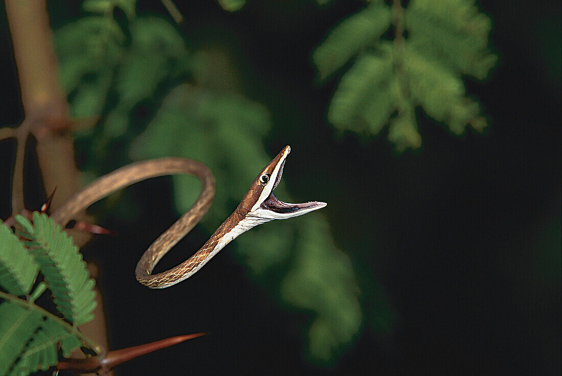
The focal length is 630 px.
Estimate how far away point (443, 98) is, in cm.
27.0
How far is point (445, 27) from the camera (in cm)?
26.6
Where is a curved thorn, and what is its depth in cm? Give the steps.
Position in the image: (121, 355)
Edge pixels: (57, 369), (207, 332)
Size in the image = sqrt((207 - 57)**2 + (369 - 332)**2) = 154 px
Physical size ~ 4.5 cm
Depth = focal length * physical size / size in the image = 630 * 4.5 / 154 = 18.4 cm
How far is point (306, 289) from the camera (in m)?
0.34
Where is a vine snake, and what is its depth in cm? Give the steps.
Position in the image: (226, 233)
Edge pixels: (53, 217), (325, 204)
Size in the image = sqrt((325 - 53)**2 + (217 - 204)**2) = 272 px
Physical size ~ 10.6 cm
Depth = focal length * physical size / size in the image = 630 * 10.6 / 272 = 24.6 cm
